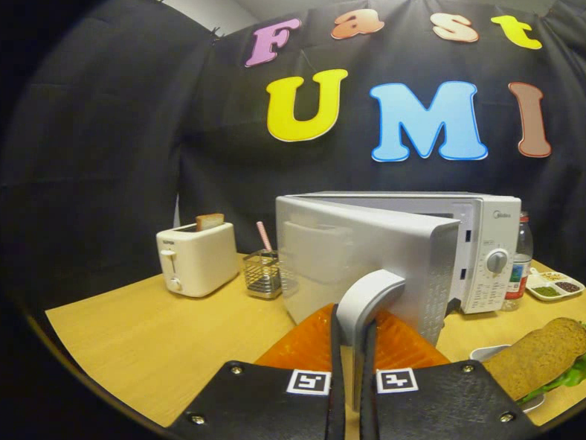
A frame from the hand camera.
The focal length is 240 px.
**Tell me the distance from the viewpoint to the point at (510, 280). [mm] Answer in a sentence.**
It's 280 mm away.

**Estimate the camera's range to the point at (482, 142). [mm] Tell me briefly.**
Maybe 496 mm.

**Find the boxy white microwave. Give the pixel, then the depth in mm.**
(465, 245), 308 mm

**At which pixel can you see the curved door handle, and how far away, in mm?**
(365, 302), 114 mm

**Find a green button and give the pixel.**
No green button in view, so I can't say.

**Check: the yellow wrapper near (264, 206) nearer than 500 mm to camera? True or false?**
No yellow wrapper in view, so I can't say.

